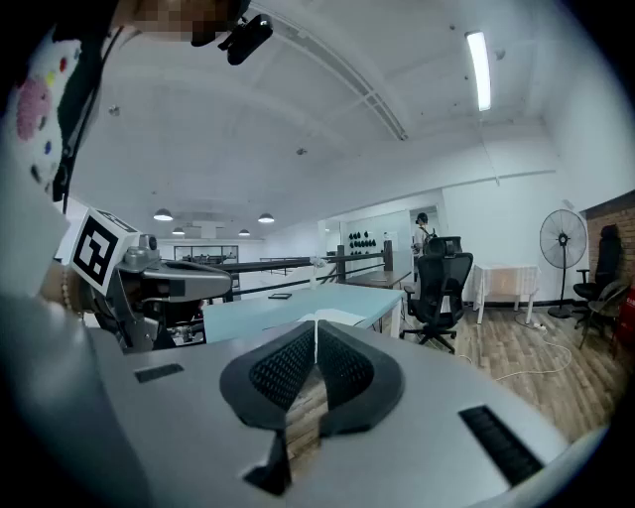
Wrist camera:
Need to know if point (209, 295) is further from the camera than point (241, 161). Answer yes or no.
no
Of point (425, 188) and point (256, 178), is the latter farther from the camera? Answer yes or no.
yes
How far off is point (305, 200) from whoever took this picture?
~4.96 m
Depth comparison between point (430, 174) and point (391, 217): which is farther?
point (391, 217)
From point (241, 161), how far is point (305, 200)?
~2.34 m
need distance point (430, 174) to point (256, 178)
~4.57 m
How long would a straight line from point (209, 295) to point (391, 217) be?
~5.64 m
